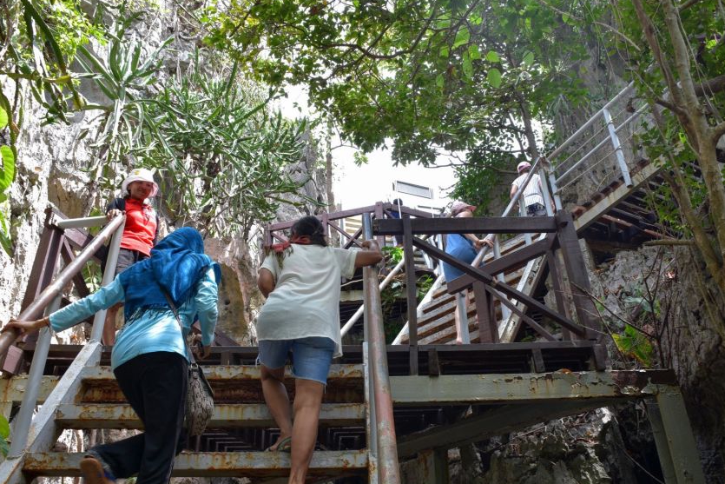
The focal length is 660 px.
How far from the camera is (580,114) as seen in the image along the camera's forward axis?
13.5 m

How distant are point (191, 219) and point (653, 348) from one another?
5.75 meters

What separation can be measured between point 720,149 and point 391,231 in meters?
2.50

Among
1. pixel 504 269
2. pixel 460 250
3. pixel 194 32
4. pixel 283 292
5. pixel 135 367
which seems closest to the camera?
pixel 135 367

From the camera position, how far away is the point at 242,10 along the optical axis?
6988 millimetres

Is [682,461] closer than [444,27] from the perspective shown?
Yes

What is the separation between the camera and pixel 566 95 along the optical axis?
7830 millimetres

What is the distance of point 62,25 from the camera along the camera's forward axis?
6.99 meters

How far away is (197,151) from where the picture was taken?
348 inches

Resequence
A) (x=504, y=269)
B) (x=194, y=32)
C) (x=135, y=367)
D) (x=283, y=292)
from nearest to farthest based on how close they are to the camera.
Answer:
(x=135, y=367)
(x=283, y=292)
(x=504, y=269)
(x=194, y=32)

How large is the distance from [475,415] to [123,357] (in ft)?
10.8

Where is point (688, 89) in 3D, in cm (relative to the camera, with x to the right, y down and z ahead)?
(185, -86, 378)

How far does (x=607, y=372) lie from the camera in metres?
4.46

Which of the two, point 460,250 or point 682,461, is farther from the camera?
point 460,250

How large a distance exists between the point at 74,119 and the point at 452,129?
20.3ft

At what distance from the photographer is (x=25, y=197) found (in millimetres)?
6782

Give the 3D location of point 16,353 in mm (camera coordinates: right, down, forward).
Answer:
(-2280, 732, 4378)

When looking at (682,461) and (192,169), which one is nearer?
(682,461)

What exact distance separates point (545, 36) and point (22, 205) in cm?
609

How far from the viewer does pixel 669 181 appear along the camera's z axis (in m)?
4.42

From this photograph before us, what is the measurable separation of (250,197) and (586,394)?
655 centimetres

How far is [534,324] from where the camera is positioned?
4896mm

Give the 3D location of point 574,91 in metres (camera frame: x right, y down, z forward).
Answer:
(2.42, -1.71, 7.58)
